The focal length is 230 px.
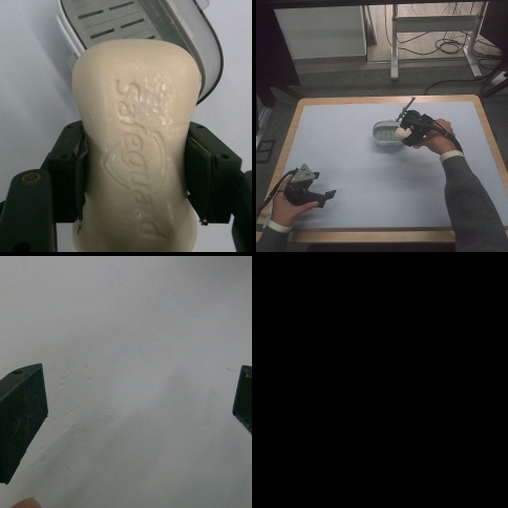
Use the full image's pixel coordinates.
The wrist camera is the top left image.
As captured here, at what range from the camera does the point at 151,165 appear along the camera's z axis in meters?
0.082

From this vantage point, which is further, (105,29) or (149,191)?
(105,29)

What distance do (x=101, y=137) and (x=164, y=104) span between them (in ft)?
0.084

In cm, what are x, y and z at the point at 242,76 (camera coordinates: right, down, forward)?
(11.2, -4.8, 22.6)

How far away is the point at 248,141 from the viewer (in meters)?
0.218

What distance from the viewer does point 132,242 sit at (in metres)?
0.080

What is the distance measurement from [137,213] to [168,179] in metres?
0.017

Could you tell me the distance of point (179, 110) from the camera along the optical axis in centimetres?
8.6

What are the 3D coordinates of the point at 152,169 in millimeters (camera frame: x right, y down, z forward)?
(9, 16, 82)

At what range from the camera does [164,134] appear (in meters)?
0.084

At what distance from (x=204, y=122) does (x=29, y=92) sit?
15.4cm

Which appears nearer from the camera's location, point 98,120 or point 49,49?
point 98,120

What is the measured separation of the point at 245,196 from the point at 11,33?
0.647 feet

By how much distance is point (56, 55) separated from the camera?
0.187 metres

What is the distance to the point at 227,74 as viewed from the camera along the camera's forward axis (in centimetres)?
22.3

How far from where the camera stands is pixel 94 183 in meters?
0.085

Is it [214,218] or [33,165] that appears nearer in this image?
[214,218]

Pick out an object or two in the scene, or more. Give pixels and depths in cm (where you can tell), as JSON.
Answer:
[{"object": "soap", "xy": [135, 146], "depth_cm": 8.2}, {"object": "dish", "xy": [200, 58]}]
